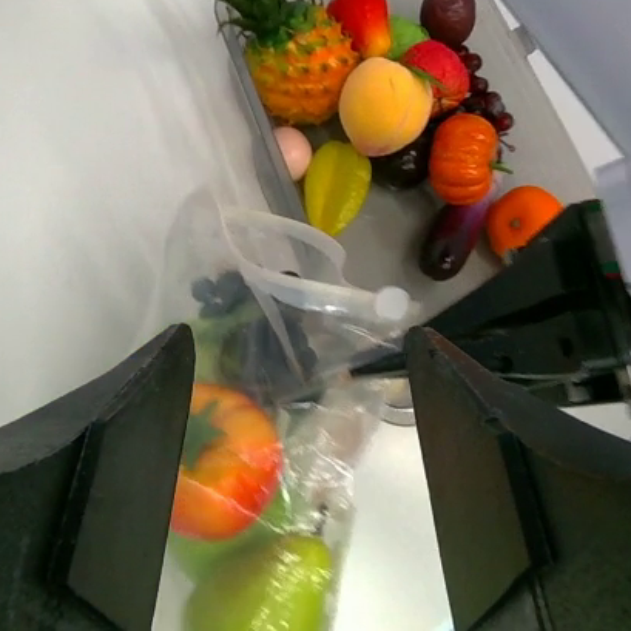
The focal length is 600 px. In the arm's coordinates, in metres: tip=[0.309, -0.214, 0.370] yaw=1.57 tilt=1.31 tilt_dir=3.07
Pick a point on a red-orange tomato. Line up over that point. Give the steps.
Red-orange tomato: pixel (233, 449)
Spot straight below the gripper: (209, 446)
Error right in the image ≈ 0.013 m
Error up in the image ≈ -0.001 m
Image right, in the arm's axes = (cos(yaw), sin(yaw)) = (cos(1.57), sin(1.57)) = (0.001, 1.000)
Image up, in the arm's axes = (-sin(yaw), cos(yaw)) = (-1.000, 0.001)
Move = error right · image right + error up · image up = 0.013 · (0.001, 1.000) + (-0.001) · (-1.000, 0.001) = (0.001, 0.013) m
Goal = tip + move = (0.309, -0.214) + (0.001, 0.013) = (0.310, -0.201) m
Length of the move = √(0.001² + 0.013²) = 0.013 m
Lined up before moving (within 0.02 m)? 0.013 < 0.02, so yes
